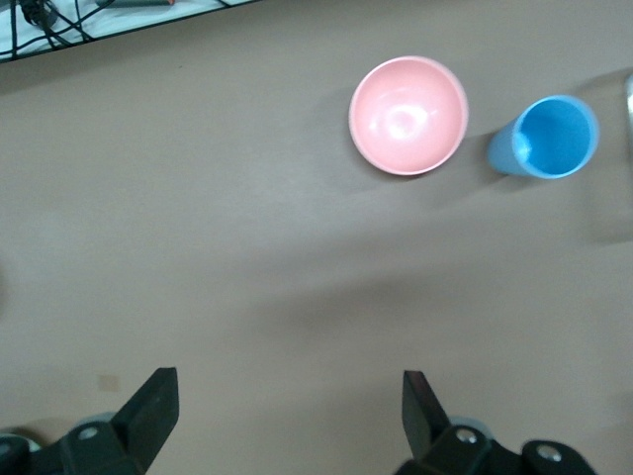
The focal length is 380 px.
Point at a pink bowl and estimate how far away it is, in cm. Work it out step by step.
Location: (409, 104)
Edge pixels: (349, 115), (467, 115)
Size in the image = 467 - 349 = 118 px
Physical size ≈ 13.7 cm
Depth = focal length * physical size / size in the image = 380 * 13.7 / 118 = 44.1 cm
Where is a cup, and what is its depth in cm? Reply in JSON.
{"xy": [550, 141], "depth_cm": 44.8}
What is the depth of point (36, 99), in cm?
51.2
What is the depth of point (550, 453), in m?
0.094
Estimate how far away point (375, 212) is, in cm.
51.1
